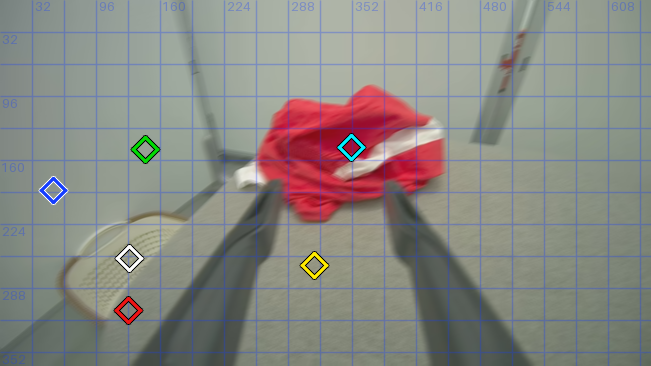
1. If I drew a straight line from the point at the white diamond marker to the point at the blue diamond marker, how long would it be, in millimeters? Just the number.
234
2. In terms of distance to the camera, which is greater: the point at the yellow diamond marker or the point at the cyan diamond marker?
point at the cyan diamond marker
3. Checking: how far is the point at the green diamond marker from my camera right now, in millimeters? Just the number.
593
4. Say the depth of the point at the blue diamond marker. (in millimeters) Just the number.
438
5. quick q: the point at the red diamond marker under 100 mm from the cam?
No.
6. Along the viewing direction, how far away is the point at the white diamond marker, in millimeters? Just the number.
591
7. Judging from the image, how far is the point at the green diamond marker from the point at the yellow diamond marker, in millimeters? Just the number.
569
